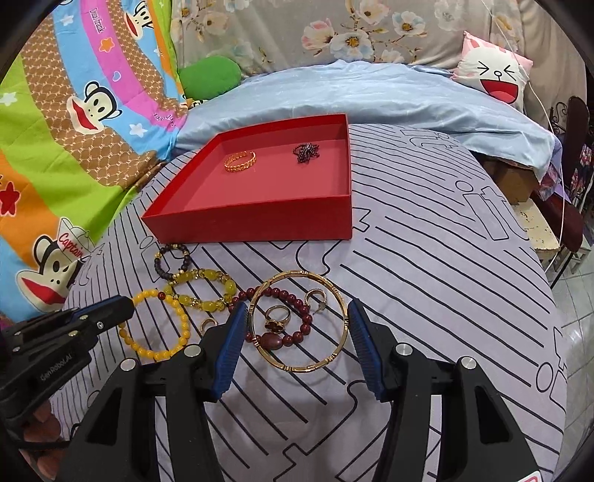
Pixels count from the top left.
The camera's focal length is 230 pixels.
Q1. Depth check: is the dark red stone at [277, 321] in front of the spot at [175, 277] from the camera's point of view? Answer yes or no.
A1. yes

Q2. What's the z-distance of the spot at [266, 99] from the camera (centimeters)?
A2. Approximately 56.9 cm.

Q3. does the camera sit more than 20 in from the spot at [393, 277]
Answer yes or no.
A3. no

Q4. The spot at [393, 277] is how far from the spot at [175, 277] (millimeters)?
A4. roughly 211 mm

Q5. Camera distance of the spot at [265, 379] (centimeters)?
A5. 14.5 cm from the camera.

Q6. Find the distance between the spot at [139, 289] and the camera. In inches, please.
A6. 8.9 in or so.

